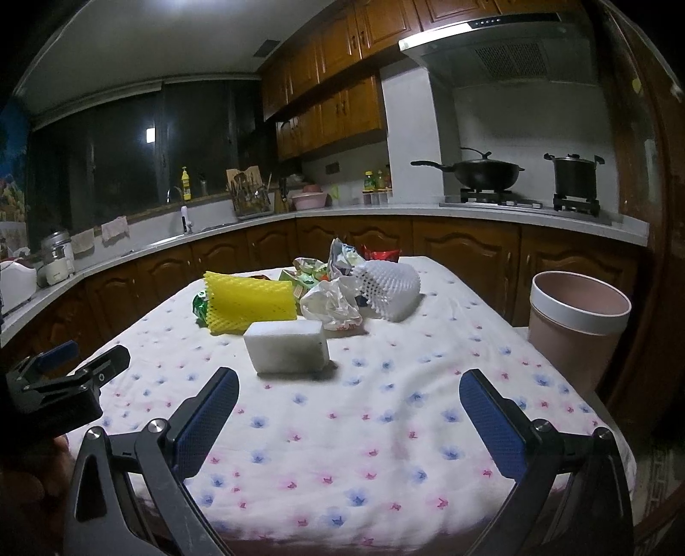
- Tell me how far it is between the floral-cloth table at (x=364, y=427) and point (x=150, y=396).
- About 24.2 centimetres.
